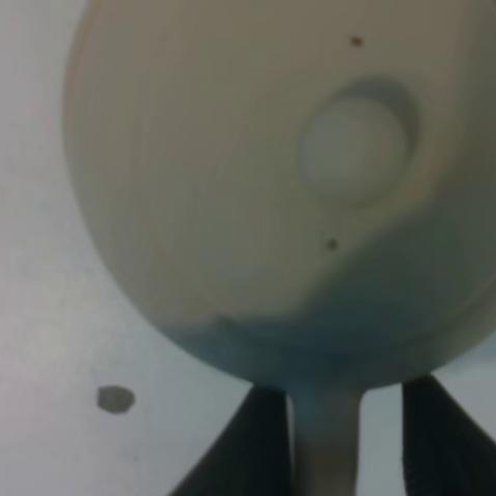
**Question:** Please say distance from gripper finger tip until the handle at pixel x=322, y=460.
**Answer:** About 1.0 cm straight-line.

